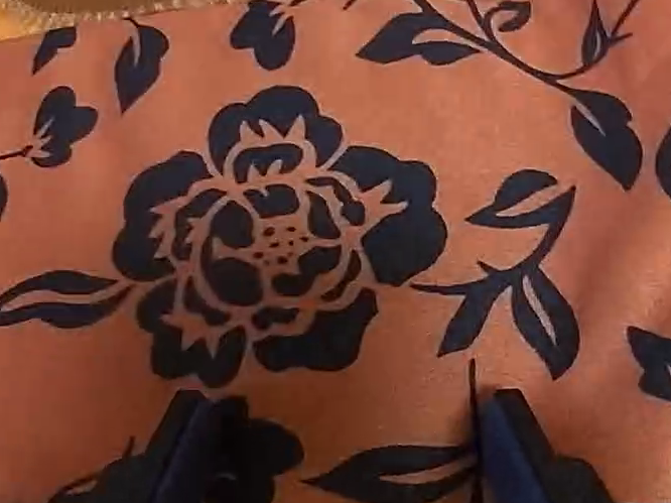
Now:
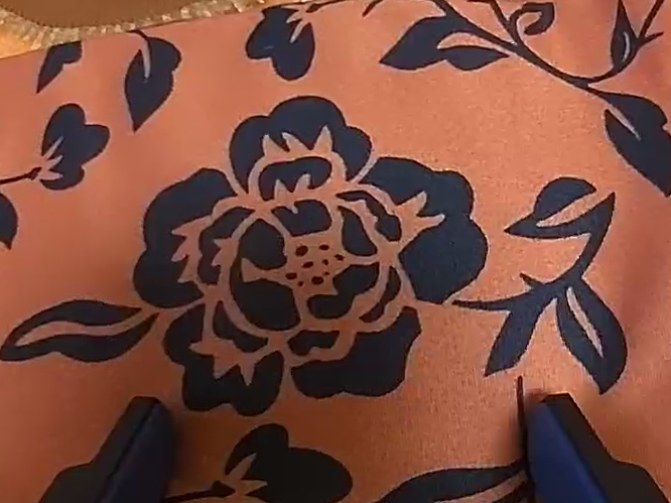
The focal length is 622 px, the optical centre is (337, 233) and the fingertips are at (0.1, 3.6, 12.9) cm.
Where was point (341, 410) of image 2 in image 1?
[297, 384]
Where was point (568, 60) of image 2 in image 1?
[539, 57]
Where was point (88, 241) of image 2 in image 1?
[72, 216]
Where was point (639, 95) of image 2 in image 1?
[606, 92]
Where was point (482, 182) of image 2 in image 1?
[446, 173]
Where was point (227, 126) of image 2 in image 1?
[207, 112]
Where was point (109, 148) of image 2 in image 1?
[96, 129]
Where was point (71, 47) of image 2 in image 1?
[66, 32]
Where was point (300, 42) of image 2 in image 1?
[282, 34]
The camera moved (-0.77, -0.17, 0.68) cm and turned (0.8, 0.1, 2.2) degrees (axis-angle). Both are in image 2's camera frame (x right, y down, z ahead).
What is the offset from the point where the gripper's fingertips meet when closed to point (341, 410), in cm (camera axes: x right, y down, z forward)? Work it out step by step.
Match in image 1: (297, 384)
Lens distortion: small
Corrected for the turn = (297, 384) rotated by (-0.8, -0.1, -2.2) degrees = (302, 395)
Disparity in x = 302 - 341 = -39 px
Pixels from centre = 302 - 337 = -35 px
Depth = (focal length * move right - pixels from centre * move ahead) / disparity = (622 * (-0.77) - (-35) * 0.68) / (-39) = (-478.94 - (-23.8)) / (-39) = -455.14 / (-39) = 11.7 cm
Right of the camera = (x - centre x) * depth / focal length = (341 - 337) * 11.7 / 622 = 0.1 cm
Down from the camera = (y - centre y) * depth / focal length = (410 - 233) * 11.7 / 622 = 3.3 cm
Offset = (right, down, depth) - fingertips = (0.1, 3.3, 11.7) - (0.1, 3.6, 12.9) = (0.0, -0.3, -1.2) cm
Between the fingers? yes
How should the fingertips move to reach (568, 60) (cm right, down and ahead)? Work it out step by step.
Match in image 1: (539, 57)
Lens distortion: too large to triangulate
Depth by eye: about 14.9 cm
Right of the camera: about 6.0 cm
Down from the camera: about -4.5 cm
Offset = (right, down, depth) - fingertips = (6.0, -4.5, 14.9) - (0.1, 3.6, 12.9) = (5.9, -8.1, 2.0) cm
Between the fingers? no
